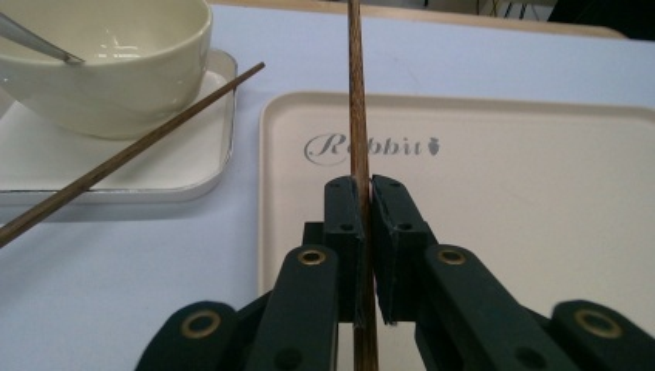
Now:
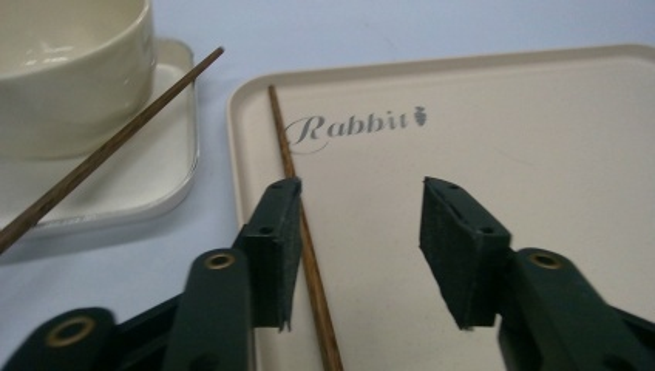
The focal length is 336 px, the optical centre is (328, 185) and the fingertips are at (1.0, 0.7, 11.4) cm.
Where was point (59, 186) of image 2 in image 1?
[112, 160]
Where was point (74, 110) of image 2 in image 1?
[135, 98]
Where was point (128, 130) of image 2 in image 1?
[176, 122]
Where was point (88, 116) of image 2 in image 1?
[144, 105]
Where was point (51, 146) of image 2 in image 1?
[108, 126]
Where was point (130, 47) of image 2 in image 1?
[189, 53]
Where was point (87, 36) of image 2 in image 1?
[151, 40]
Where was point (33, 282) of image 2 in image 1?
[74, 240]
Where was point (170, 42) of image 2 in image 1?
[219, 53]
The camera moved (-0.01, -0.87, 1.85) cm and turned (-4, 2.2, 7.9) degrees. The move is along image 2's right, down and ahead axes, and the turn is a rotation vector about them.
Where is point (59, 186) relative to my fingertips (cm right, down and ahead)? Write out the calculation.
Same point in image 1: (112, 160)
Lens distortion: small
With the camera's turn undone = (112, 160) rotated by (4, -2.2, -7.9) degrees = (89, 167)
Parallax in x = 89 − 59 = 30 px
Pixels from centre = 89 − 328 = -239 px
Depth = (focal length × move right − pixels from centre × move ahead) ÷ parallax = (336 × (-0.01) − (-239) × 1.85) ÷ 30 = (-3.36 − (-442.15)) ÷ 30 = 438.79 ÷ 30 = 14.6 cm
Right of the camera = (x − centre x) × depth ÷ focal length = (59 − 328) × 14.6 ÷ 336 = -11.7 cm
Down from the camera = (y − centre y) × depth ÷ focal length = (186 − 185) × 14.6 ÷ 336 = 0.0 cm
Offset = (right, down, depth) − fingertips = (-11.7, 0.0, 14.6) − (1.0, 0.7, 11.4) = (-12.7, -0.7, 3.2) cm
Would closing now pinch that exact spot? no
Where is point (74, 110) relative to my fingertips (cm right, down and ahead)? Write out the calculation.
Same point in image 1: (135, 98)
Lens distortion: small
With the camera's turn undone = (135, 98) rotated by (4, -2.2, -7.9) degrees = (101, 100)
Parallax in x = 101 − 74 = 27 px
Pixels from centre = 101 − 328 = -227 px
Depth = (focal length × move right − pixels from centre × move ahead) ÷ parallax = (336 × (-0.01) − (-227) × 1.85) ÷ 27 = (-3.36 − (-419.95)) ÷ 27 = 416.59 ÷ 27 = 15.4 cm
Right of the camera = (x − centre x) × depth ÷ focal length = (74 − 328) × 15.4 ÷ 336 = -11.6 cm
Down from the camera = (y − centre y) × depth ÷ focal length = (110 − 185) × 15.4 ÷ 336 = -3.4 cm
Offset = (right, down, depth) − fingertips = (-11.6, -3.4, 15.4) − (1.0, 0.7, 11.4) = (-12.6, -4.1, 4.0) cm
Would closing now pinch that exact spot? no
